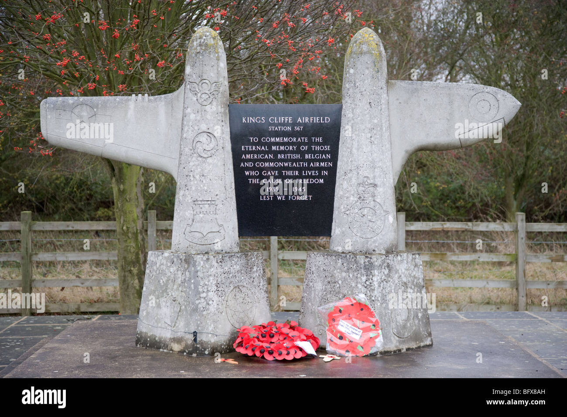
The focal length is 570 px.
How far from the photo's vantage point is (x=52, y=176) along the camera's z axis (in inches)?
497

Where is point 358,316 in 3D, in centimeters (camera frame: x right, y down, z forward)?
(62, 89, 472)

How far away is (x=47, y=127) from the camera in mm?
5211

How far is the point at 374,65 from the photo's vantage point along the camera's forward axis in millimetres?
4984

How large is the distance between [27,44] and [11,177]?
6809 mm

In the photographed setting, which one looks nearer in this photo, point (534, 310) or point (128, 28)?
point (128, 28)

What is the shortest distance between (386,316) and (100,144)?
297 centimetres

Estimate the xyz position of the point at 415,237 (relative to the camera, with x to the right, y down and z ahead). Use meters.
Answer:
(3.03, 0.65, 13.11)

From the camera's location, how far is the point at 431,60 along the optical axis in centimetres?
1164

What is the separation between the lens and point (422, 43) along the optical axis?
1162 cm

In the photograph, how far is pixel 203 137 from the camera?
500 centimetres

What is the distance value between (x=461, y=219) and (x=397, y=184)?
3050 millimetres

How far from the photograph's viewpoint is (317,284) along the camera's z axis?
4984 millimetres

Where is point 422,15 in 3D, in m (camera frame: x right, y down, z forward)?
(2.87, -3.97, 11.81)

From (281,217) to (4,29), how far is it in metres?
4.45

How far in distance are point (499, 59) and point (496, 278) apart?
14.9 feet

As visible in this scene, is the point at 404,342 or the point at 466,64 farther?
the point at 466,64

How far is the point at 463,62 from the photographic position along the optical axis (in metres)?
12.4

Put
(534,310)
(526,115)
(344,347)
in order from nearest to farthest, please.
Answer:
(344,347) < (534,310) < (526,115)

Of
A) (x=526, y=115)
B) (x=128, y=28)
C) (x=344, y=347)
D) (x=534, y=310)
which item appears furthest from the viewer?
(x=526, y=115)

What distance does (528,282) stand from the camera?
27.3 ft

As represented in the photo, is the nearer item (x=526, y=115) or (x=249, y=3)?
(x=249, y=3)

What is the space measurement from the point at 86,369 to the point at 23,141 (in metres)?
8.70
